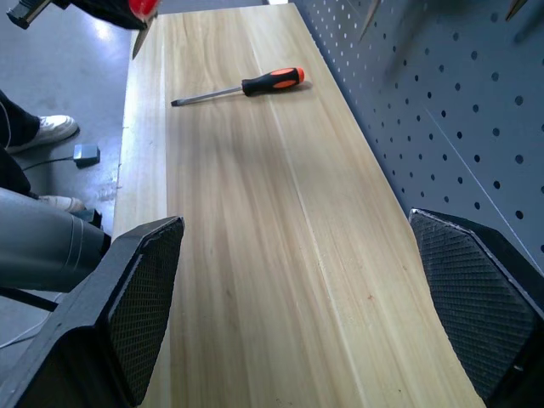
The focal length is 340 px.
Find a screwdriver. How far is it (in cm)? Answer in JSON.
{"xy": [286, 78], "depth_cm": 44.7}
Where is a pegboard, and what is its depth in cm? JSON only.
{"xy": [440, 82], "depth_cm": 26.1}
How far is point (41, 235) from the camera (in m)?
0.36
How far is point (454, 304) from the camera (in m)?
0.08
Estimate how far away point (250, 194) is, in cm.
34.8
